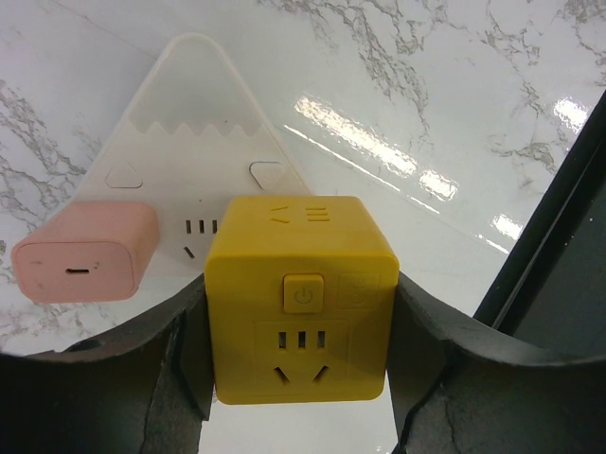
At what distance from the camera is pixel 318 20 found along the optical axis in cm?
20.8

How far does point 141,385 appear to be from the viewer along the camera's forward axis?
2.75 inches

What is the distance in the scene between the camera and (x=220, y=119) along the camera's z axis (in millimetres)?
165

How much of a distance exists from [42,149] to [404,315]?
0.201 m

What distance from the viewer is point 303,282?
10.9 centimetres

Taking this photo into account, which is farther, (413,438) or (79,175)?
(79,175)

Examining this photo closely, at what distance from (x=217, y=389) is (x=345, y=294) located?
5.4 centimetres

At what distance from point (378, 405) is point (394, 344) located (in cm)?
16.1

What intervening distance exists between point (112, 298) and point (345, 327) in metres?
0.092

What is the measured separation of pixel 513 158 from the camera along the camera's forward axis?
24.5 centimetres

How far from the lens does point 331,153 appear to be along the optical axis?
22.3 cm

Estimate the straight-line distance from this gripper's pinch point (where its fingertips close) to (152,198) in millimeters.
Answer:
82

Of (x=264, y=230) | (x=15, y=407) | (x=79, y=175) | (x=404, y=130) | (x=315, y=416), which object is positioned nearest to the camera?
(x=15, y=407)

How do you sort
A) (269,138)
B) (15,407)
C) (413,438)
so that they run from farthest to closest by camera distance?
1. (269,138)
2. (413,438)
3. (15,407)

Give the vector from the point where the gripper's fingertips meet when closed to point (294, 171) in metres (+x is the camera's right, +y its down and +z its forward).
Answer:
(-0.005, -0.046, 0.030)

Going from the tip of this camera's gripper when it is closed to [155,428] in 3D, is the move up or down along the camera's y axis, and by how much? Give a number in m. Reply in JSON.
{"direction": "down", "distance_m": 0.023}

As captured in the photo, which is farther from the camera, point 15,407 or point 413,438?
point 413,438

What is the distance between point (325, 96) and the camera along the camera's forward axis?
0.216 meters

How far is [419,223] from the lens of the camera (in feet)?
0.792

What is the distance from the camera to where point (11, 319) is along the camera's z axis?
0.207 m

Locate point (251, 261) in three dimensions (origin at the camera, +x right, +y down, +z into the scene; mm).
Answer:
(-17, 10, 108)

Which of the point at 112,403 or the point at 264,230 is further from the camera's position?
the point at 264,230

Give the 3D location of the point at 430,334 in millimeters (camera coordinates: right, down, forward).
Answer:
(29, 25, 88)

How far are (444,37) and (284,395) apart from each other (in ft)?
0.714

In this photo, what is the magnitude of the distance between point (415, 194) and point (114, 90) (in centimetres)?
18.4

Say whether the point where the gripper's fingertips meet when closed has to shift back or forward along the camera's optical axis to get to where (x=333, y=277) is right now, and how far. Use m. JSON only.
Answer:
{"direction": "back", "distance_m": 0.038}

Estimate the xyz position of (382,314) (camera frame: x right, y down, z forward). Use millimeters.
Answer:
(23, 27, 116)
